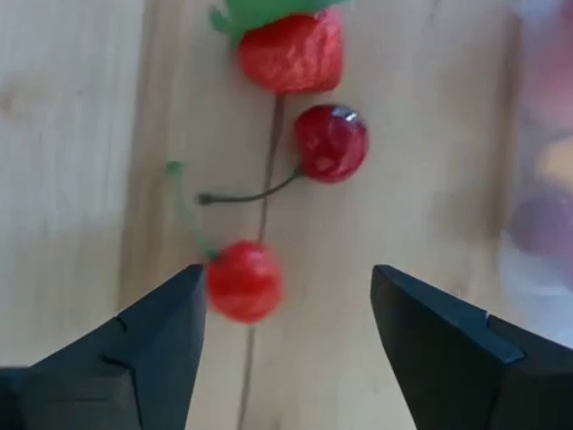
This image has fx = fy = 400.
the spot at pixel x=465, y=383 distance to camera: 2.8 inches
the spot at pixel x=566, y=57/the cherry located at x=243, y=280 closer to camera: The cherry located at x=243, y=280
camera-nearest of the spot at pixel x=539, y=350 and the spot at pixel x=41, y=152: The spot at pixel x=539, y=350
